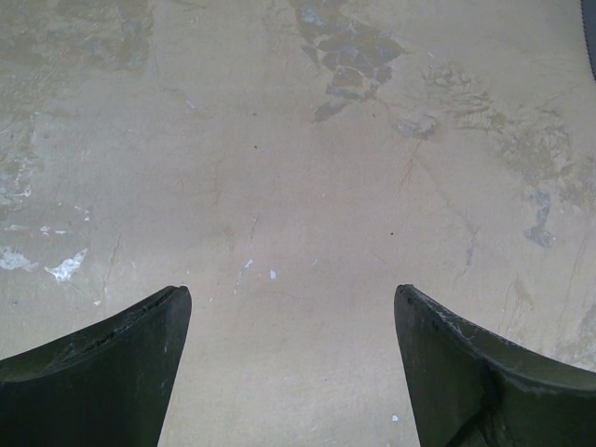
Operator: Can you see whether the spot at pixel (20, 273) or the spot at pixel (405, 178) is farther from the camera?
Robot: Of the spot at pixel (20, 273) and the spot at pixel (405, 178), the one farther from the camera is the spot at pixel (405, 178).
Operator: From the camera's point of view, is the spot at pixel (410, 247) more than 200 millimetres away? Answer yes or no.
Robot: yes
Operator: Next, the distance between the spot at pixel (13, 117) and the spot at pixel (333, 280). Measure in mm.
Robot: The spot at pixel (333, 280) lies at a distance from the spot at pixel (13, 117) of about 281 millimetres.
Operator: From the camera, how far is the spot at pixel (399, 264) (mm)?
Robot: The spot at pixel (399, 264) is at a depth of 359 millimetres.
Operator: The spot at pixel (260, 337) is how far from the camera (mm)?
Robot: The picture puts the spot at pixel (260, 337) at a depth of 328 millimetres.
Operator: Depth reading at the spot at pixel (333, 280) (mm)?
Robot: The range from the camera to the spot at pixel (333, 280) is 345 millimetres.
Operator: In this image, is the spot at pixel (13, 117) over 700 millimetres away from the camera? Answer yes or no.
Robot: no
